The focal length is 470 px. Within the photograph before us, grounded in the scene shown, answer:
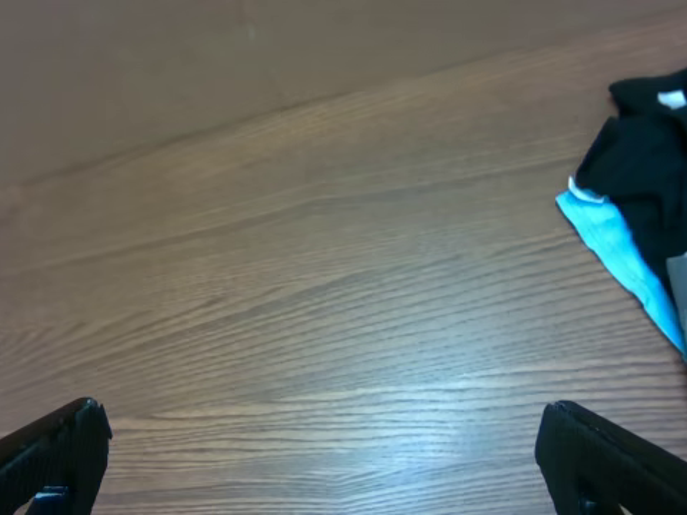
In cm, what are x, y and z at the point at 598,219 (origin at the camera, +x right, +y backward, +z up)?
(24.3, -45.1, 3.6)

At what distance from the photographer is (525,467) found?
387 mm

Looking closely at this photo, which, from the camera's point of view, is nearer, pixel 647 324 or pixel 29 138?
pixel 647 324

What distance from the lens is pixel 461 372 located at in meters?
0.430

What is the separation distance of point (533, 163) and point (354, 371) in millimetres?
287

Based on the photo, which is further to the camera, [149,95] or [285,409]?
[149,95]

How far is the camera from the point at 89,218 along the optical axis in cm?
62.2

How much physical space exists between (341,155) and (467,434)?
1.107 feet

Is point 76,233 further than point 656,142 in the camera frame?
Yes

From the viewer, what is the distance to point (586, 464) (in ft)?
0.267

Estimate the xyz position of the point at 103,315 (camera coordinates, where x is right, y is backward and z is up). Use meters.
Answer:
(-0.291, -0.549, -0.070)

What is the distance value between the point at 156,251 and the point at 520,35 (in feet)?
1.675

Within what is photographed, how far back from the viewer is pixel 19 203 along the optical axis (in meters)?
0.669

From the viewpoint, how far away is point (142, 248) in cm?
57.8

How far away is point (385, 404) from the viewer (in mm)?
434

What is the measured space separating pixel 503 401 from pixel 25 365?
54.5cm

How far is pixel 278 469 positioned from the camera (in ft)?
1.413

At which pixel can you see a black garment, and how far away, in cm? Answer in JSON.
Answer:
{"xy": [670, 158], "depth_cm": 41.2}

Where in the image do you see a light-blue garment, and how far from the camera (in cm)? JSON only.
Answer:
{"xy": [614, 246], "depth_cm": 44.1}
